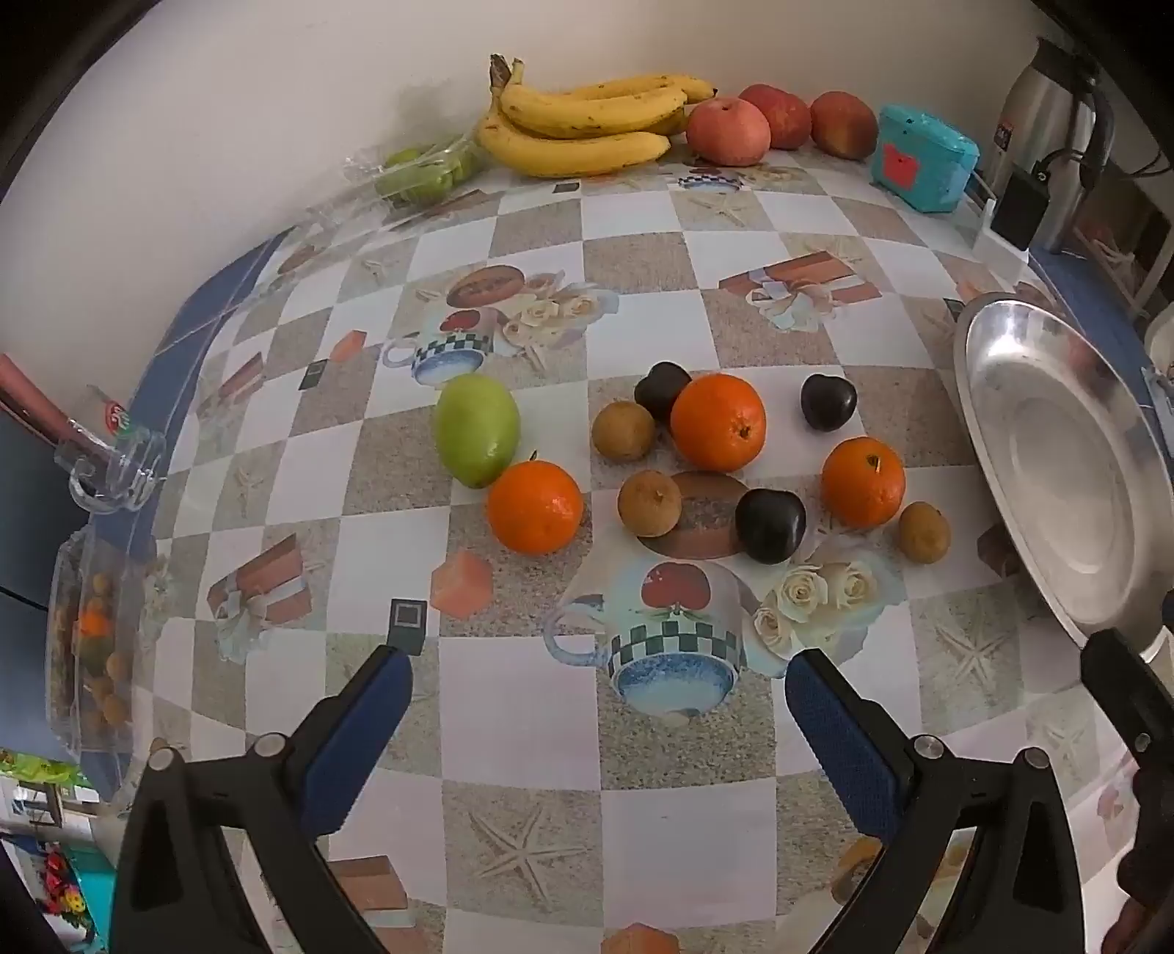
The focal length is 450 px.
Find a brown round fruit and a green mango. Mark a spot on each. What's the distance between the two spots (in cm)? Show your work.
Brown round fruit: at (650, 494), depth ~ 16.6 cm
Green mango: at (475, 419), depth ~ 17.7 cm
Offset across the image ~ 7.6 cm
Depth offset = 17.7 - 16.6 = 1.1 cm
Straight-line distance = sqrt(offset across the image**2 + depth offset**2) = sqrt(7.6**2 + 1.1**2) = 7.7 cm
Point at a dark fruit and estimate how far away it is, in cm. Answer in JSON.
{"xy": [768, 518], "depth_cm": 15.8}
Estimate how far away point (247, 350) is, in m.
0.29
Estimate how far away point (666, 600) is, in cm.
17.1
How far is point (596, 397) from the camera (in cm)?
21.3
